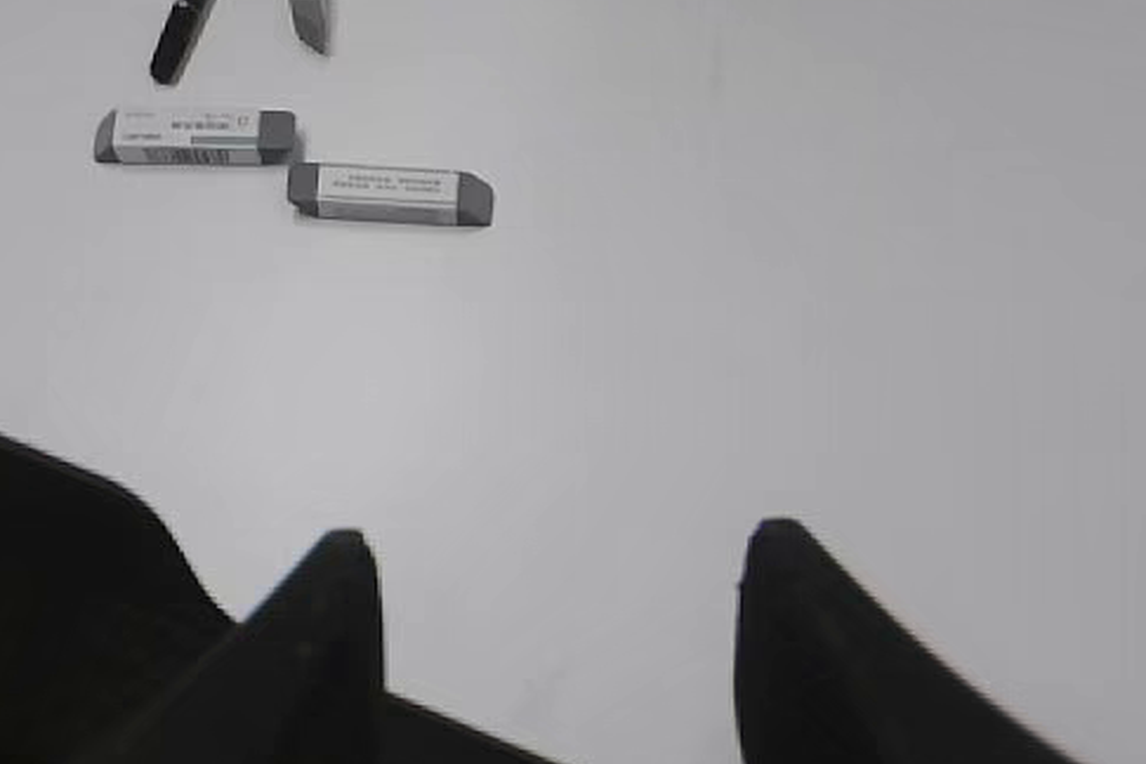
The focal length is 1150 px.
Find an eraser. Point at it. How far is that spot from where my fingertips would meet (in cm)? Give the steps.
Where the fingertips would meet: pixel (568, 614), depth ≈ 12.1 cm
Eraser: pixel (357, 192), depth ≈ 36.4 cm
Forward = object depth - fingertip depth = 36.4 - 12.1 = 24.3 cm
Right of the fingertips ≈ -6.9 cm
Down from the fingertips ≈ -8.2 cm
Total distance = sqrt(forward^2 + right^2 + down^2) = sqrt(24.3^2 + (-6.9)^2 + (-8.2)^2) = 26.6 cm
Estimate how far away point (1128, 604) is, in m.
0.332
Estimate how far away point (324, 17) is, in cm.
39.8
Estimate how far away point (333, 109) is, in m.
0.389
